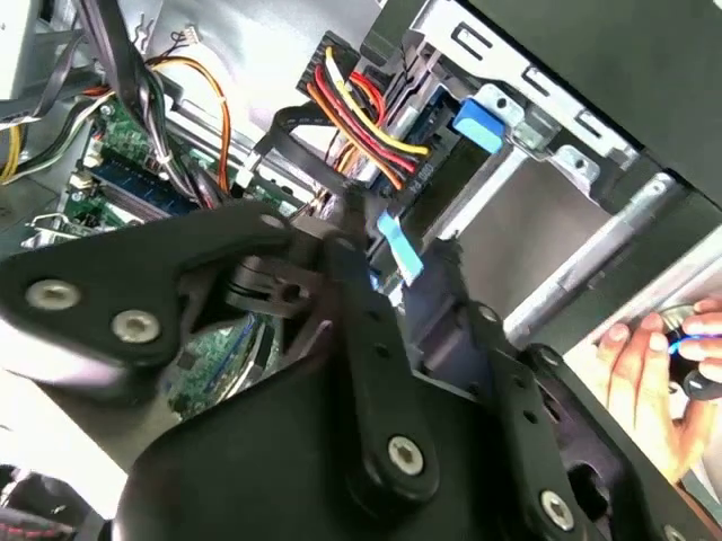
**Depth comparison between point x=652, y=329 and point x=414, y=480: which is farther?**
The more distant is point x=652, y=329.

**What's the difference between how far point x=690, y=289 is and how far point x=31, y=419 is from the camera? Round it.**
Estimated 30 cm.

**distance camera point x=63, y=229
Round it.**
The camera is 31 cm from point x=63, y=229.

